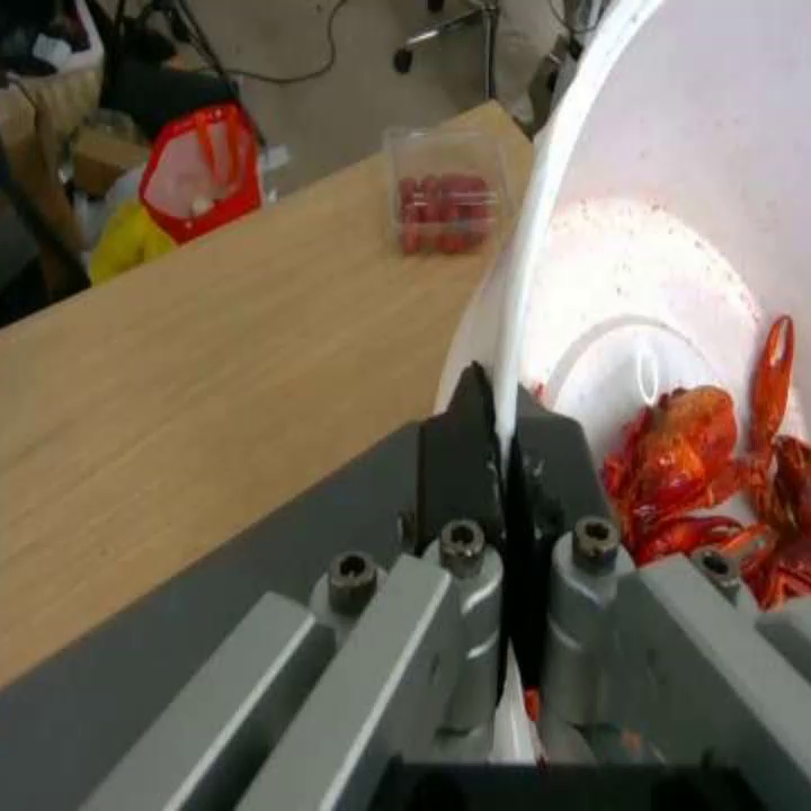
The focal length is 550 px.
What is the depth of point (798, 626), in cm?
8.3
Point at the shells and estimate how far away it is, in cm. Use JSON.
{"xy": [740, 489], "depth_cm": 22.2}
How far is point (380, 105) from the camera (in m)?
1.972
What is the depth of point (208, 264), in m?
0.559
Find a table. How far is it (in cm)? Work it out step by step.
Pixel: (183, 339)
Endpoints: (68, 301), (221, 539)
Span in the image = √((221 − 68)² + (539 − 301)²) = 283 px
Real span ≈ 25.0 cm
Depth = focal length × real span ÷ span in the image = 550 × 25.0 ÷ 283 = 48.6 cm
